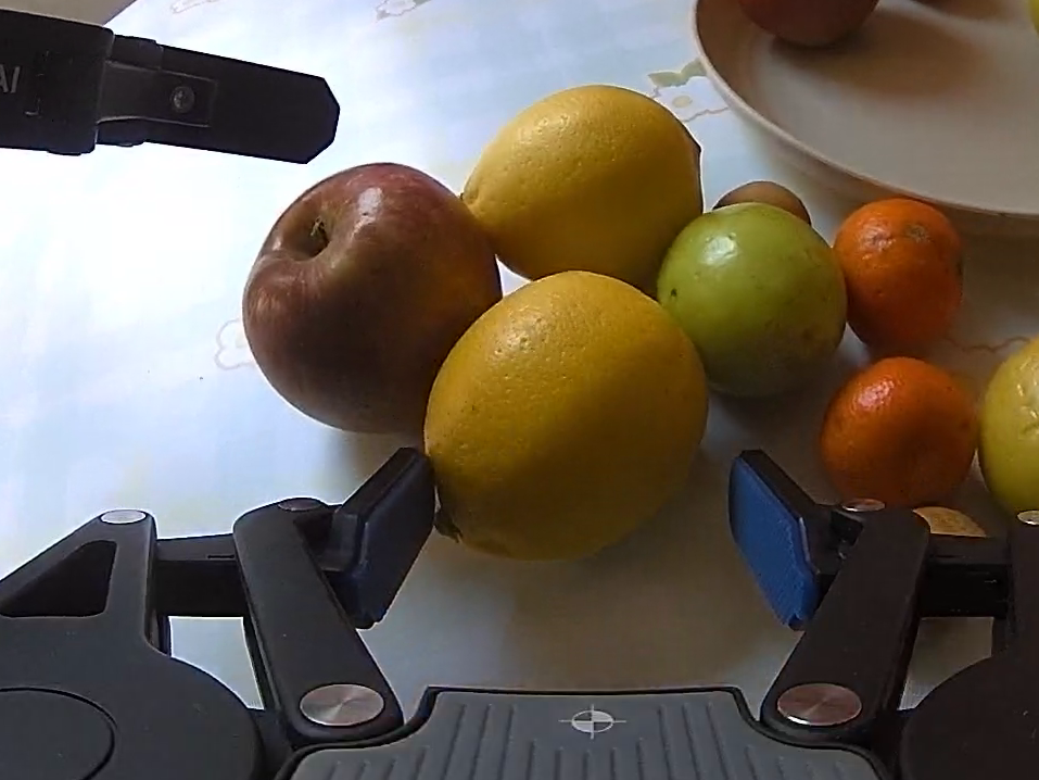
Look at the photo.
Question: If a detector's box for the large yellow citrus located at <568, 415> landed squarely on the small orange mandarin located at <895, 431>, is the box displaced to the left or right of where it belongs?
Answer: right

Question: Tap the small orange mandarin located at <895, 431> on its left side, camera view. Does the small orange mandarin located at <895, 431> end up farther or closer, relative to the large yellow citrus located at <568, 415>?
Answer: farther

